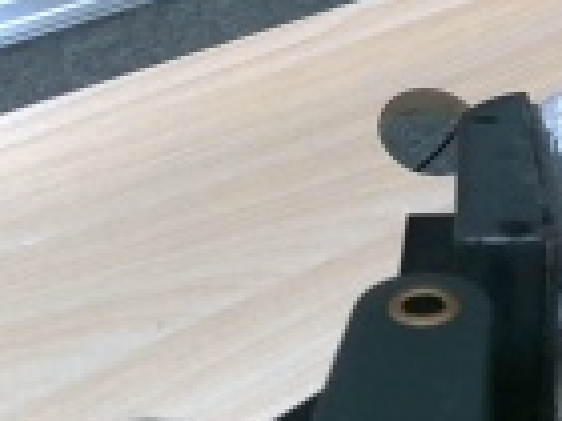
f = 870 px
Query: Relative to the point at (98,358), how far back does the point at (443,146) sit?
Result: 2.2 inches
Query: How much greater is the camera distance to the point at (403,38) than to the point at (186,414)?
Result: 3.8 inches
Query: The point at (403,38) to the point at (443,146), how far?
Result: 2.6 inches
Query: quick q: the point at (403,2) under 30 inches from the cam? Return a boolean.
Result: True
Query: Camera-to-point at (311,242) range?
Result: 14.3 inches
